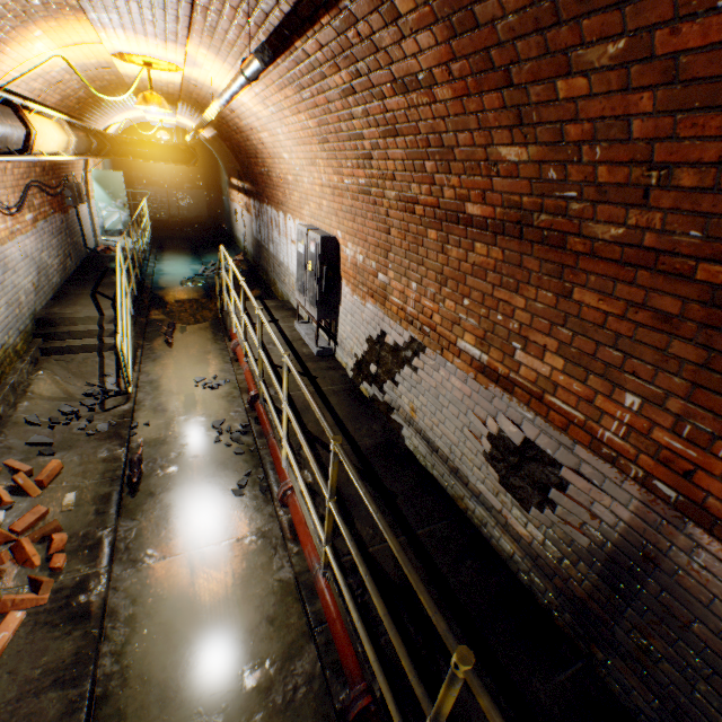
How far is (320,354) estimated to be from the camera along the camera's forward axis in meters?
6.09

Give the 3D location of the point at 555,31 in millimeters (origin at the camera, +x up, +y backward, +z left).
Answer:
(1275, -1395, -752)

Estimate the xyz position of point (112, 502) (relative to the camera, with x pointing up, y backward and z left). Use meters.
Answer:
(-1.62, -4.14, 2.85)

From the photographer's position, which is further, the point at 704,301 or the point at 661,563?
the point at 661,563

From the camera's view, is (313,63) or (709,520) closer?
(709,520)

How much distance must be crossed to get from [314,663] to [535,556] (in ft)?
6.79

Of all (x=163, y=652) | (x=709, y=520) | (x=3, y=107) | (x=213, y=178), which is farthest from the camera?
(x=213, y=178)

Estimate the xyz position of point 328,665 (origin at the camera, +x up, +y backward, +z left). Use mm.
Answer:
(-2504, -2973, 265)

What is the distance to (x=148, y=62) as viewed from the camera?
14.8 feet

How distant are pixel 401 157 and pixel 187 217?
20.0 m

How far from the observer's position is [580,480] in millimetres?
2270

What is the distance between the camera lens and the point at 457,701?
2160mm

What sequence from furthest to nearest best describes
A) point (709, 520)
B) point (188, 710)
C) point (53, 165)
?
point (53, 165) → point (188, 710) → point (709, 520)

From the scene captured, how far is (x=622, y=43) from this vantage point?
4.14 ft

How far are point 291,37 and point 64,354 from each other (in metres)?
6.22

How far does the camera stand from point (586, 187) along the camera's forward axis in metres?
1.75

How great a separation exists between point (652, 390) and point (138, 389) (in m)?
7.09

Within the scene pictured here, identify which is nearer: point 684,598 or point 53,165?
point 684,598

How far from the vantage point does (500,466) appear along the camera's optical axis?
285 centimetres

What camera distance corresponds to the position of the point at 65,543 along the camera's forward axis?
359cm

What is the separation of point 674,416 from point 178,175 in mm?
22125

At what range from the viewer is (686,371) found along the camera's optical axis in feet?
5.53

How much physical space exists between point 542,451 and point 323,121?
3.77 metres
